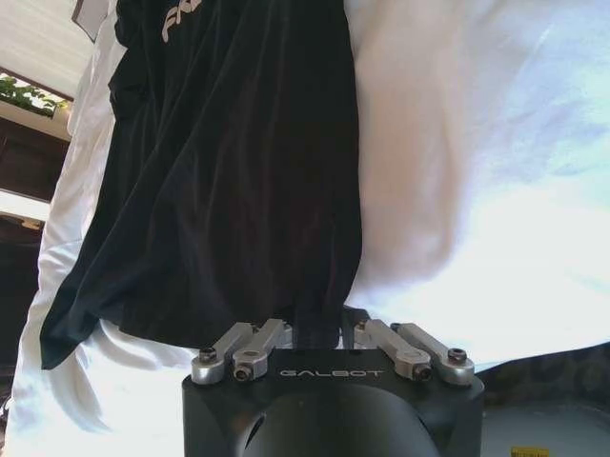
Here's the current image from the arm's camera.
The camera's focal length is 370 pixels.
Need depth of point <159, 193> from the camera. Report lengths in cm.
Answer: 35.4 cm
Work out how far point <371, 369> is from the camera's viewpoint. Report lengths in cm.
Answer: 12.6 cm
How far from point <91, 336> is point <518, 73>, in cm?
Answer: 48.6 cm
camera to point <85, 344> distance pls
Report lengths in cm.
Answer: 44.5 cm
